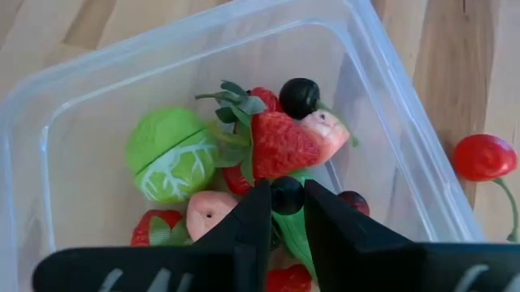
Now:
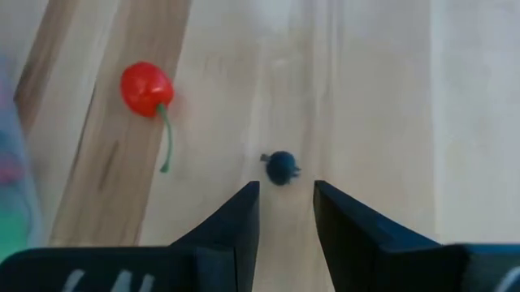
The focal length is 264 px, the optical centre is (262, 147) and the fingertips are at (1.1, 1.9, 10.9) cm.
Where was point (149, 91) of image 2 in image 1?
[498, 167]
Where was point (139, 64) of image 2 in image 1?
[481, 138]
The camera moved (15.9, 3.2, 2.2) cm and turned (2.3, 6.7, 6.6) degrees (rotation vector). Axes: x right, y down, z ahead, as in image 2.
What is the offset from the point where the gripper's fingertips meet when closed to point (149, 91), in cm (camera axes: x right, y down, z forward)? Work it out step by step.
Same point in image 1: (498, 167)
Lens distortion: small
With the camera's turn undone = (498, 167) rotated by (-2.3, -6.7, -6.6) degrees = (449, 152)
Disparity in x = 449 - 149 = 300 px
Pixels from centre = 449 - 262 = 187 px
Depth = (focal length · move right - pixels from centre · move ahead) / disparity = (264 · 15.9 - 187 · 2.2) / 300 = (4197.6 - 411.4) / 300 = 3786.2 / 300 = 12.6 cm
Right of the camera = (x - centre x) · depth / focal length = (149 - 262) · 12.6 / 264 = -5.4 cm
Down from the camera = (y - centre y) · depth / focal length = (91 - 147) · 12.6 / 264 = -2.7 cm
Offset = (right, down, depth) - fingertips = (-5.4, -2.7, 12.6) - (1.1, 1.9, 10.9) = (-6.5, -4.6, 1.7) cm
Is that point where the fingertips would close? no
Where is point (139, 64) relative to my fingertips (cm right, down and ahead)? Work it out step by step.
Same point in image 1: (481, 138)
Lens distortion: small
With the camera's turn undone = (481, 138) rotated by (-2.3, -6.7, -6.6) degrees = (431, 128)
Disparity in x = 431 - 139 = 292 px
Pixels from centre = 431 - 262 = 169 px
Depth = (focal length · move right - pixels from centre · move ahead) / disparity = (264 · 15.9 - 169 · 2.2) / 292 = (4197.6 - 371.8) / 292 = 3825.8 / 292 = 13.1 cm
Right of the camera = (x - centre x) · depth / focal length = (139 - 262) · 13.1 / 264 = -6.1 cm
Down from the camera = (y - centre y) · depth / focal length = (64 - 147) · 13.1 / 264 = -4.1 cm
Offset = (right, down, depth) - fingertips = (-6.1, -4.1, 13.1) - (1.1, 1.9, 10.9) = (-7.2, -6.0, 2.2) cm
Is that point where the fingertips would close? no
